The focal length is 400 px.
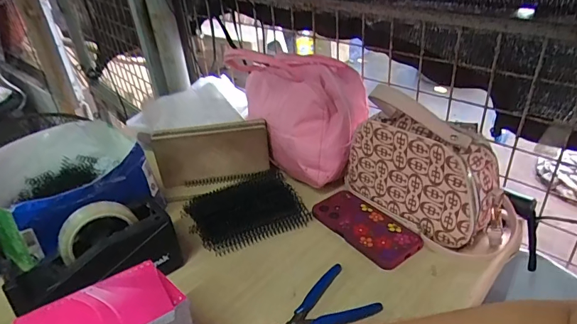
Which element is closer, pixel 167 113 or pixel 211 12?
pixel 211 12

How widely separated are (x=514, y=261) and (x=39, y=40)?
80.90 inches

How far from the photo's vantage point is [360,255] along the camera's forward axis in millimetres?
573

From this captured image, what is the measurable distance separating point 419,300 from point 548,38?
0.38 metres

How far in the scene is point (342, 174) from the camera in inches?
28.65

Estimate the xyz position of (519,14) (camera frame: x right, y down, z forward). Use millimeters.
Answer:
(303, -193, 523)

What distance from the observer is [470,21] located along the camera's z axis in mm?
579

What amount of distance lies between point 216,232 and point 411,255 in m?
0.30

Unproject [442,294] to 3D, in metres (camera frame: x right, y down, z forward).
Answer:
(0.199, 0.171, 0.517)

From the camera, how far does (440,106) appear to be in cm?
66.7

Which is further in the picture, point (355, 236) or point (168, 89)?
point (168, 89)

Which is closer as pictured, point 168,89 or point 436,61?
point 436,61

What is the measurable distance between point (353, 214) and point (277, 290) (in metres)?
0.18

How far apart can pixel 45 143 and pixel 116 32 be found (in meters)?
0.78

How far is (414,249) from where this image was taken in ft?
1.87

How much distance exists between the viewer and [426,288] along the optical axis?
1.718 ft

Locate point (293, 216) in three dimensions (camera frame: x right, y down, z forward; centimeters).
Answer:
(0.7, 8.8, 64.7)

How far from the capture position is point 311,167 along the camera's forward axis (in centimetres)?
68.1

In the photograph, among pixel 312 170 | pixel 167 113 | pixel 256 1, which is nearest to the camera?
pixel 312 170

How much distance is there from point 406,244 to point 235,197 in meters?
0.29

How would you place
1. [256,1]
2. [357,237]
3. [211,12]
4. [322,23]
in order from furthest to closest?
[211,12] → [256,1] → [322,23] → [357,237]

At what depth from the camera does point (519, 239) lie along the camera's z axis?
0.64 metres

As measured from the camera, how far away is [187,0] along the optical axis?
3.295 ft
